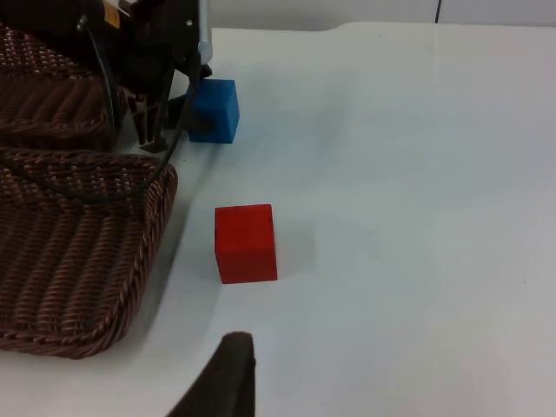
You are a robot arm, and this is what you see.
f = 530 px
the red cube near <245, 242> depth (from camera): 17.1 inches.
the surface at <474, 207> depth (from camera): 20.0 inches.
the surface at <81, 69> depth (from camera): 25.6 inches.
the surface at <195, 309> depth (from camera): 17.8 inches.
